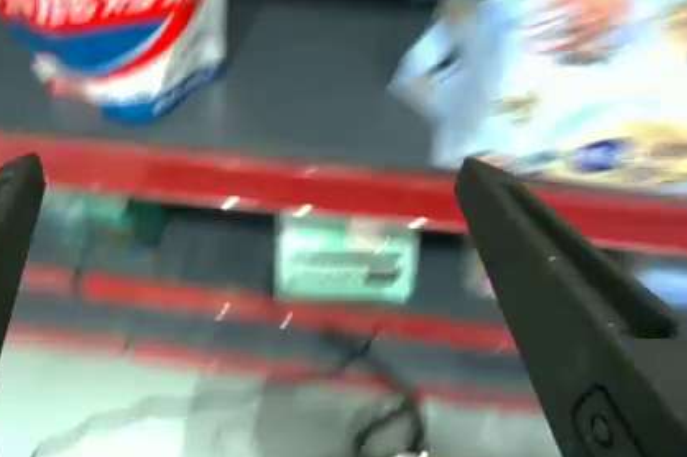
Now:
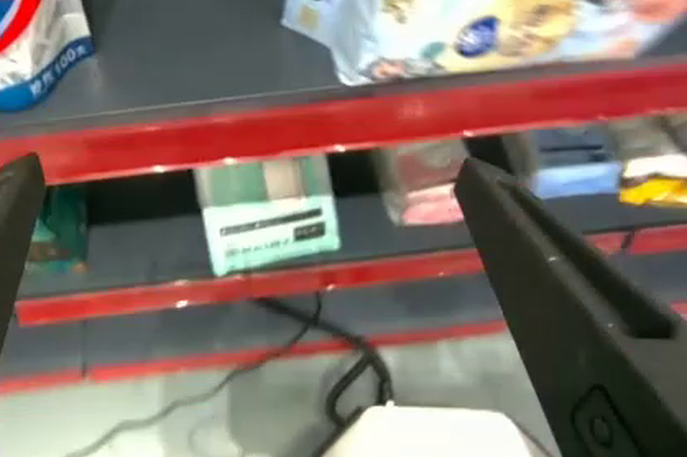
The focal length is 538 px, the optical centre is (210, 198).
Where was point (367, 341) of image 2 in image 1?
[409, 388]
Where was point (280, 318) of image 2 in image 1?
[327, 344]
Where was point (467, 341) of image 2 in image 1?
[514, 415]
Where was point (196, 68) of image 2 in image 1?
[315, 116]
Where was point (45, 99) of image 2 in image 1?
[165, 116]
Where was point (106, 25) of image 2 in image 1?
[238, 50]
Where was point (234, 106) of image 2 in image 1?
[345, 162]
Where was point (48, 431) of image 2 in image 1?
[82, 393]
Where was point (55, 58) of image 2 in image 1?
[182, 80]
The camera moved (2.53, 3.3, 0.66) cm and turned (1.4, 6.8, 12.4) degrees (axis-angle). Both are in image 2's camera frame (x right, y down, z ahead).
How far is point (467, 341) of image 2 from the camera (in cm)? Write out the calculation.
Same point in image 1: (514, 415)
Lens distortion: small
With the camera's turn undone = (514, 415) rotated by (-1.4, -6.8, -12.4) degrees = (475, 356)
Parallax in y = 356 - 341 = 15 px
Pixels from centre = 356 - 198 = 158 px
Depth = (focal length * move down - pixels from centre * move ahead) / parallax = (538 * 3.3 - 158 * 0.66) / 15 = (1775.4 - 104.28) / 15 = 1671.12 / 15 = 111.4 cm
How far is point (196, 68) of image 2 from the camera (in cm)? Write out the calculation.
Same point in image 1: (315, 116)
Lens distortion: small
With the camera's turn undone = (315, 116) rotated by (-1.4, -6.8, -12.4) degrees = (232, 117)
Parallax in y = 117 - 68 = 49 px
Pixels from centre = 117 - 198 = -81 px
Depth = (focal length * move down - pixels from centre * move ahead) / parallax = (538 * 3.3 - (-81) * 0.66) / 49 = (1775.4 - (-53.46)) / 49 = 1828.86 / 49 = 37.3 cm
